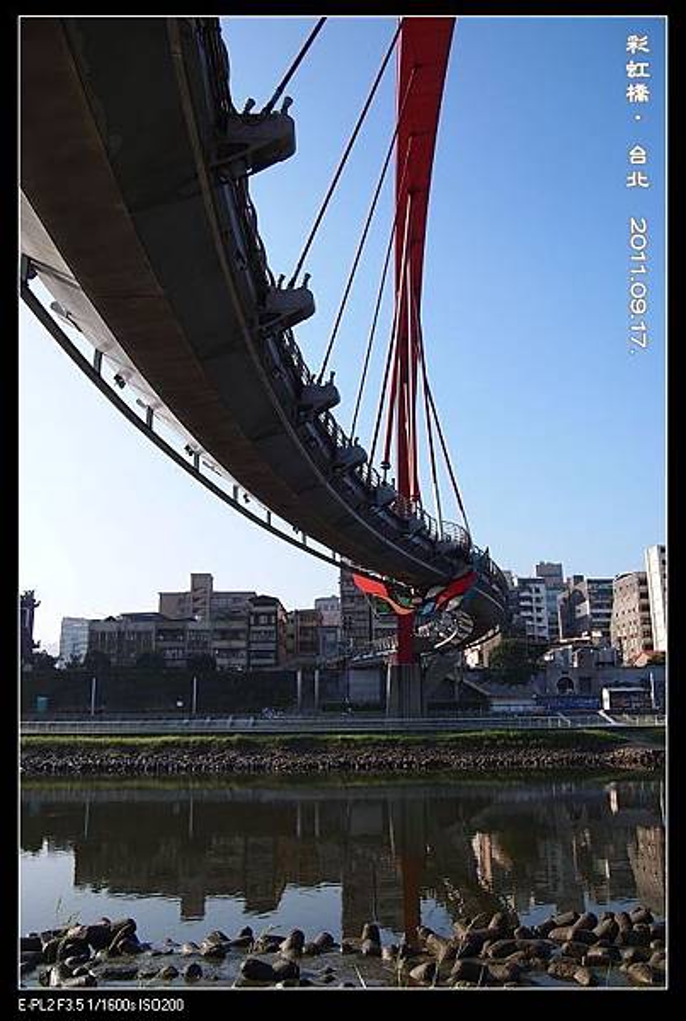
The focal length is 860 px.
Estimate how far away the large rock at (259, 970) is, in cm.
958.6
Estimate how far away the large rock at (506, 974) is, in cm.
925.8
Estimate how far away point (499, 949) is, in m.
10.098
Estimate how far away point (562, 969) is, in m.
9.453
